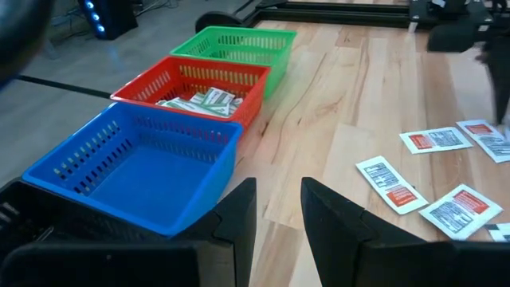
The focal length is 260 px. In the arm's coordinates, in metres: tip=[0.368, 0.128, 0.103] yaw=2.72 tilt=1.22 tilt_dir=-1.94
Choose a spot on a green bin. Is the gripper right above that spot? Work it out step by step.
Green bin: at (240, 45)
Going straight down, the gripper lands: below the picture
Offset right in the picture ≈ -0.046 m
Offset up in the picture ≈ 0.353 m
Picture right, in the arm's axes = (cos(yaw), sin(yaw)) = (cos(2.72), sin(2.72)) = (-0.912, 0.409)
Picture up, in the arm's axes = (-sin(yaw), cos(yaw)) = (-0.409, -0.912)
Move = offset right × picture right + offset up × picture up = -0.046 × (-0.912, 0.409) + 0.353 × (-0.409, -0.912) = (-0.102, -0.341) m
Goal = tip + move = (0.368, 0.128) + (-0.102, -0.341) = (0.266, -0.213) m
Distance to move = √((-0.102)² + (-0.341)²) = 0.356 m
Lined up (within 0.02 m)? 0.356 ≥ 0.02, so no
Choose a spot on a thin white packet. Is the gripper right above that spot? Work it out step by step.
Thin white packet: at (394, 188)
Going straight down, the gripper lands: below the picture
Offset right in the picture ≈ 0.102 m
Offset up in the picture ≈ 0.083 m
Picture right, in the arm's axes = (cos(yaw), sin(yaw)) = (cos(2.72), sin(2.72)) = (-0.912, 0.409)
Picture up, in the arm's axes = (-sin(yaw), cos(yaw)) = (-0.409, -0.912)
Move = offset right × picture right + offset up × picture up = 0.102 × (-0.912, 0.409) + 0.083 × (-0.409, -0.912) = (-0.127, -0.034) m
Goal = tip + move = (0.368, 0.128) + (-0.127, -0.034) = (0.241, 0.094) m
Distance to move = √((-0.127)² + (-0.034)²) = 0.131 m
Lined up (within 0.02 m)? 0.131 ≥ 0.02, so no
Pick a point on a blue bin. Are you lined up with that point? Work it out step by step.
Blue bin: at (142, 166)
Going straight down, the gripper lands: below the picture
Offset right in the picture ≈ -0.148 m
Offset up in the picture ≈ 0.127 m
Picture right, in the arm's axes = (cos(yaw), sin(yaw)) = (cos(2.72), sin(2.72)) = (-0.912, 0.409)
Picture up, in the arm's axes = (-sin(yaw), cos(yaw)) = (-0.409, -0.912)
Move = offset right × picture right + offset up × picture up = -0.148 × (-0.912, 0.409) + 0.127 × (-0.409, -0.912) = (0.083, -0.176) m
Goal = tip + move = (0.368, 0.128) + (0.083, -0.176) = (0.451, -0.048) m
Distance to move = √(0.083² + (-0.176)²) = 0.195 m
Lined up (within 0.02 m)? 0.195 ≥ 0.02, so no
